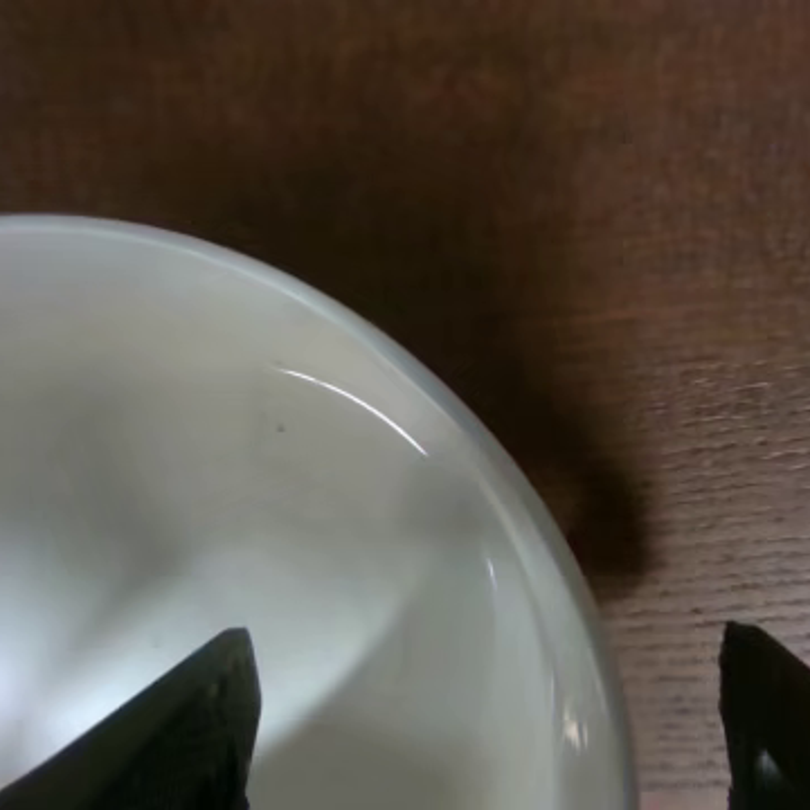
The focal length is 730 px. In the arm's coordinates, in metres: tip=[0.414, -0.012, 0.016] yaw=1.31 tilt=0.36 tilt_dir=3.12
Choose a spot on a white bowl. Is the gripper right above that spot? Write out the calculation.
White bowl: pixel (111, 457)
Where the gripper would land: (483, 615)
Gap right in the picture ≈ -0.061 m
Gap up in the picture ≈ 0.023 m
Picture right, in the arm's axes = (cos(yaw), sin(yaw)) = (cos(1.31), sin(1.31)) = (0.258, 0.966)
Picture up, in the arm's axes = (-sin(yaw), cos(yaw)) = (-0.966, 0.258)
Move = gap right × picture right + gap up × picture up = -0.061 × (0.258, 0.966) + 0.023 × (-0.966, 0.258) = (-0.038, -0.053) m
Target = tip + move = (0.414, -0.012) + (-0.038, -0.053) = (0.376, -0.065) m
Length of the move = √((-0.038)² + (-0.053)²) = 0.065 m
Lined up (within 0.02 m)? 0.065 ≥ 0.02, so no
